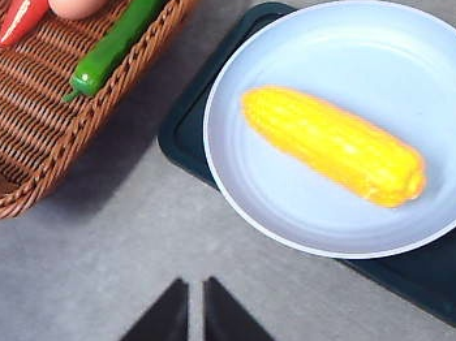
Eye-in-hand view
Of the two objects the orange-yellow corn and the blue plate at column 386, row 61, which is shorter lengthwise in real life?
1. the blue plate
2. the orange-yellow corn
2
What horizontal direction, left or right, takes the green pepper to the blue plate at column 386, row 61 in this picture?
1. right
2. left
1
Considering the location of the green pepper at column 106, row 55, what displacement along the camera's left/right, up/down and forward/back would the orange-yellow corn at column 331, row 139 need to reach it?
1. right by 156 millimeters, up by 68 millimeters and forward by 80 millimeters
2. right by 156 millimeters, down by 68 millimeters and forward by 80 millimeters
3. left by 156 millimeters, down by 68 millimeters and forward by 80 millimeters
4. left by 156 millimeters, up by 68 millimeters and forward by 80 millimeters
4
